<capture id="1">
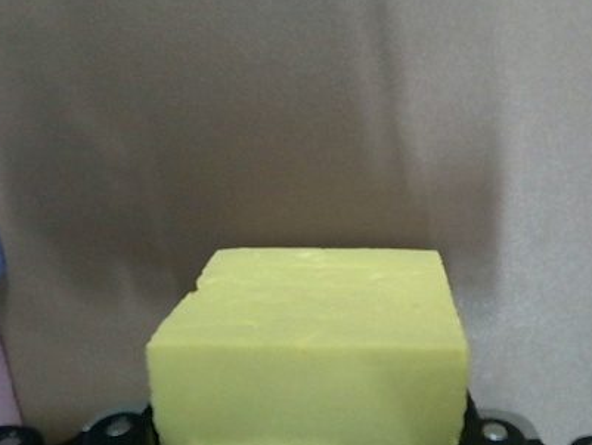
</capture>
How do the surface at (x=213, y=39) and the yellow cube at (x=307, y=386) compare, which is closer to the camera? The yellow cube at (x=307, y=386) is closer to the camera.
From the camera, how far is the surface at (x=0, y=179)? I'd estimate 17.8 centimeters.
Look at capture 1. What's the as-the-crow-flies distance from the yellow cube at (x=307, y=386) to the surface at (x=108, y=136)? Straight line: 9.7 centimeters.
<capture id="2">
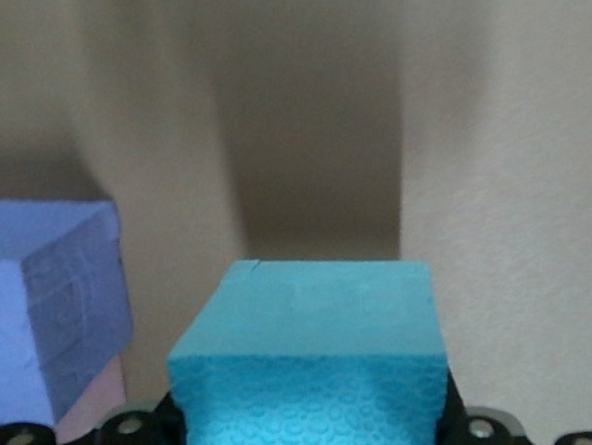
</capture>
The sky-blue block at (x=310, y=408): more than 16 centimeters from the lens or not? No
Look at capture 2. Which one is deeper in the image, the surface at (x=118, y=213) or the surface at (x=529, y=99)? The surface at (x=118, y=213), it's more distant.
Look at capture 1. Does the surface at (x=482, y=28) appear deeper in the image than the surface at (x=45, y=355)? No
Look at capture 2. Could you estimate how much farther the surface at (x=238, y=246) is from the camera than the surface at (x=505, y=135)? About 3.6 centimeters.
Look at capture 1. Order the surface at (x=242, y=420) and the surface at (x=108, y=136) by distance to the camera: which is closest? The surface at (x=242, y=420).
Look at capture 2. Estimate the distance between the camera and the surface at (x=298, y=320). Around 13.5 centimeters.
